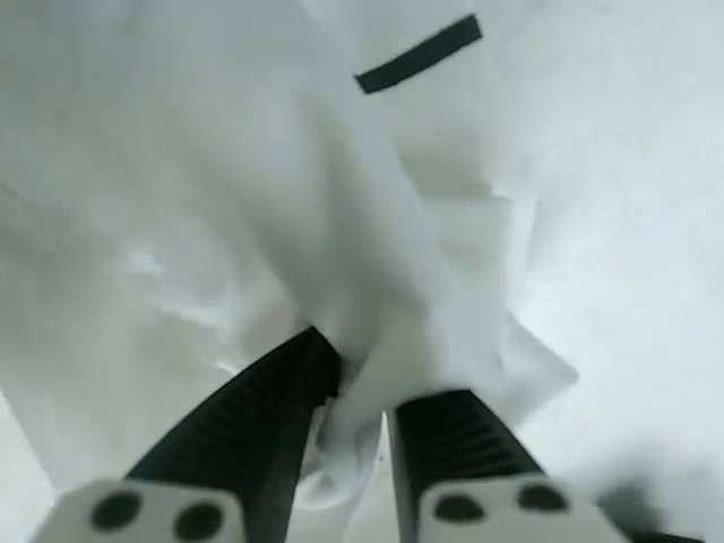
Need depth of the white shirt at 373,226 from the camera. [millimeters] About 134 mm
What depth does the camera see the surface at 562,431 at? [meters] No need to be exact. About 0.17 m
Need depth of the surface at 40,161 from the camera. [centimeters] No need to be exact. About 13 cm
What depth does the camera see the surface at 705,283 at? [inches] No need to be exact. About 6 in
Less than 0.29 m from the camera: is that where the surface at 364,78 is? Yes
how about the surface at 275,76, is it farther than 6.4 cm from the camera Yes
